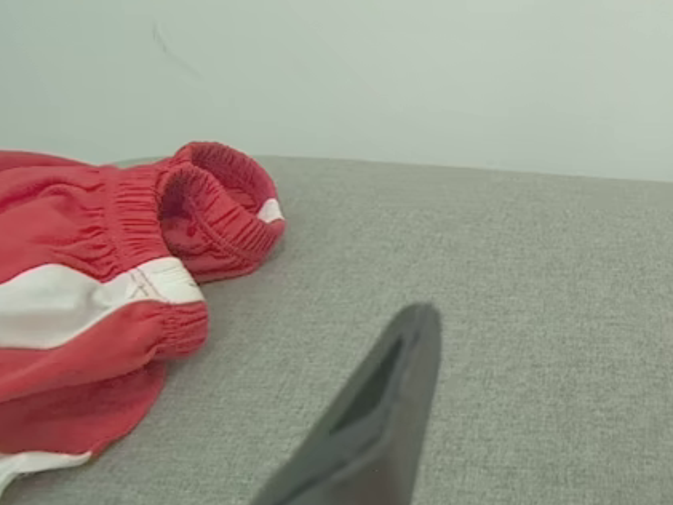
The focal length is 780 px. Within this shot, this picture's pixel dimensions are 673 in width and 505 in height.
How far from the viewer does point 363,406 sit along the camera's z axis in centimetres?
9.3

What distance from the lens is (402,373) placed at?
96 millimetres

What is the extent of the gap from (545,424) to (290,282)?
142 millimetres

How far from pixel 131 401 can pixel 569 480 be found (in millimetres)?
150

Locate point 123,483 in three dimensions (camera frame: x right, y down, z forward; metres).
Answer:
(-0.062, 0.071, 0.258)

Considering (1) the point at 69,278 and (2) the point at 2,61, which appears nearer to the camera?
(1) the point at 69,278

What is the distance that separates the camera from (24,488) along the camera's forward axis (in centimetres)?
26.4

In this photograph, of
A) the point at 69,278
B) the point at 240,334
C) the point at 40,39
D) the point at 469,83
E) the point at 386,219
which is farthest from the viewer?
the point at 40,39

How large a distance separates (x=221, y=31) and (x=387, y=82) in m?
0.13

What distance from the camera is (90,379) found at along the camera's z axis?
0.27 meters

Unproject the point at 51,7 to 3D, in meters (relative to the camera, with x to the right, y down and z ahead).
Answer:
(-0.200, -0.180, 0.664)

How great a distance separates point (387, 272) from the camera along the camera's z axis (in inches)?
13.58

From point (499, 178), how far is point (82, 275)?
241mm

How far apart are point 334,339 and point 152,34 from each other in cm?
41.7

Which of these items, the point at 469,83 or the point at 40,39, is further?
the point at 40,39

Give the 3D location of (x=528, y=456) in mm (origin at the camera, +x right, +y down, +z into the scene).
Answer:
(59, 65, 236)

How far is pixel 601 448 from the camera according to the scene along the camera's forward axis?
23.3 centimetres

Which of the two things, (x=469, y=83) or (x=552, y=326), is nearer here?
(x=552, y=326)

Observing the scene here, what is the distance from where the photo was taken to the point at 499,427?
0.25 meters

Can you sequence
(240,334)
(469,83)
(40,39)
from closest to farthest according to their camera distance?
(240,334) → (469,83) → (40,39)

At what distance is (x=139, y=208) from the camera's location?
331mm

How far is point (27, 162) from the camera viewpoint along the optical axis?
1.275 ft
